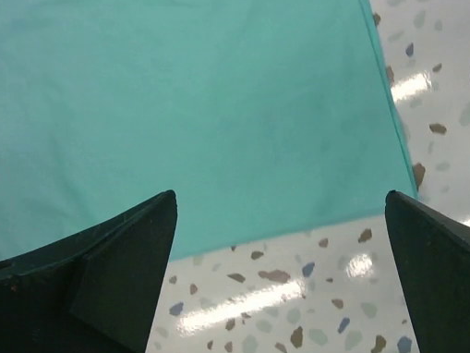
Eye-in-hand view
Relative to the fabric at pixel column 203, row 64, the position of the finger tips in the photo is lower.
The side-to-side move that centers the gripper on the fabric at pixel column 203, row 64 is 80 mm to the left.
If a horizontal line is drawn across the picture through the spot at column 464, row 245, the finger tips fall above it.
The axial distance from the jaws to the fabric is 226 mm.
